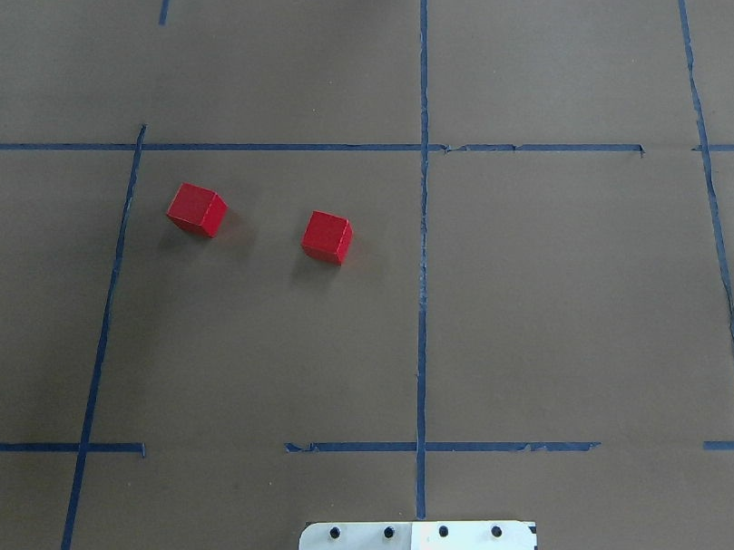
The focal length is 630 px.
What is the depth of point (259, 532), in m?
0.722
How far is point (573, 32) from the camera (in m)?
0.972
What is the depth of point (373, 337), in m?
0.803
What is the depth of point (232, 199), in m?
0.867
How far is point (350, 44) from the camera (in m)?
0.957
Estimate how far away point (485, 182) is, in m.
0.879
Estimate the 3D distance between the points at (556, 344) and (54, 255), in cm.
66.4
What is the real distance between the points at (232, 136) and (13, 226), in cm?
31.0
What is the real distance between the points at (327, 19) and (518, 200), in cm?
41.2
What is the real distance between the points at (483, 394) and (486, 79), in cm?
45.4
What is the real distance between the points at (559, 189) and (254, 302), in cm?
43.5
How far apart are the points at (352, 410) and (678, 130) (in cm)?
59.1
